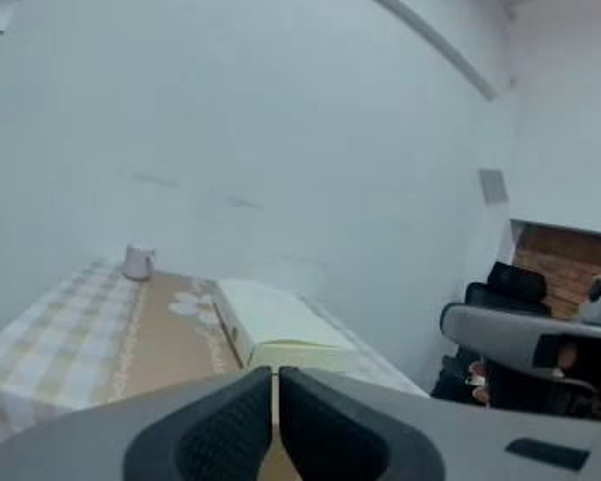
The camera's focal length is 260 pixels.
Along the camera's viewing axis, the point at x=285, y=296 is 73 centimetres out.
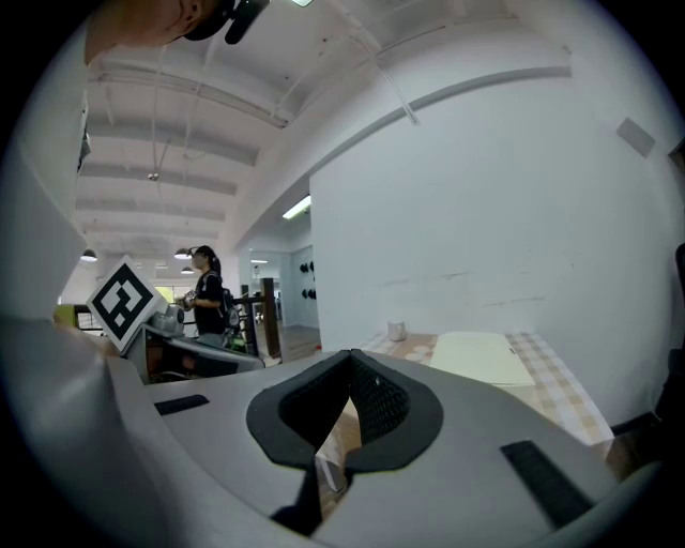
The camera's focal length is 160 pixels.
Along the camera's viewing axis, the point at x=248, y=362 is 14 centimetres out.
